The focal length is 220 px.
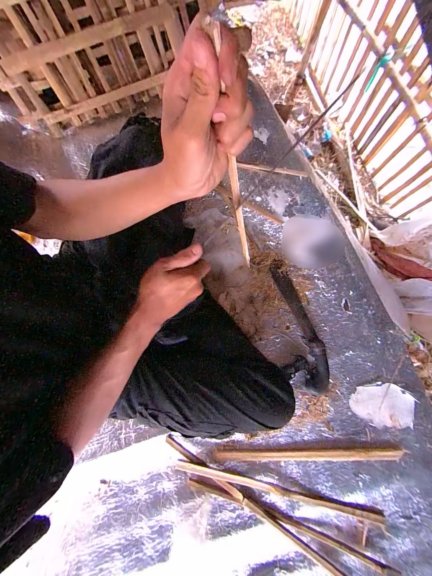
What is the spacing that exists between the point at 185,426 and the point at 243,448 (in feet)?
0.690

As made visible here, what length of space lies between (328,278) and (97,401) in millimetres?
608

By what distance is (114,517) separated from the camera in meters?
0.515

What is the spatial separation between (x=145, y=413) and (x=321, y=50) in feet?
7.366

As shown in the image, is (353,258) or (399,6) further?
(399,6)

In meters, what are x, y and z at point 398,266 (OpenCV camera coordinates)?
(0.903, -0.105, 1.080)

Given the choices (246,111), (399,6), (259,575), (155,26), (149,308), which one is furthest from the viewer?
(399,6)

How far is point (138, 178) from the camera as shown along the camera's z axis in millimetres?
254

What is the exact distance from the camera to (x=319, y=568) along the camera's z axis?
0.502 meters

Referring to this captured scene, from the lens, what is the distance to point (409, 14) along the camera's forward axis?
926mm

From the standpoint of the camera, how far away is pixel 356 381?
1.914 ft

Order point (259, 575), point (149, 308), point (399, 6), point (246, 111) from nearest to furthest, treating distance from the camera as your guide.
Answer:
point (246, 111), point (149, 308), point (259, 575), point (399, 6)

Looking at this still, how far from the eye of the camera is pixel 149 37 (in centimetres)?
65.9

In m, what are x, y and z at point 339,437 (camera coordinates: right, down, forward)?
(0.316, 0.382, 0.557)

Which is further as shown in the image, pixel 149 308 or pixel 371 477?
pixel 371 477

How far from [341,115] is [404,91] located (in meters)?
0.515

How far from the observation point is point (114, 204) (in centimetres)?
27.5

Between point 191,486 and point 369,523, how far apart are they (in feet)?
1.431

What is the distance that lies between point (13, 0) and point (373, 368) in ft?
4.300

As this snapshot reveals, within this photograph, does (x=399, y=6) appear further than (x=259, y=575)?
Yes

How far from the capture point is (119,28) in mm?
609

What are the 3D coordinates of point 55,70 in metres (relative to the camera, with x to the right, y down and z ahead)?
(-0.468, -0.632, 0.637)

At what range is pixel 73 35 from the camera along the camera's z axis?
23.59 inches
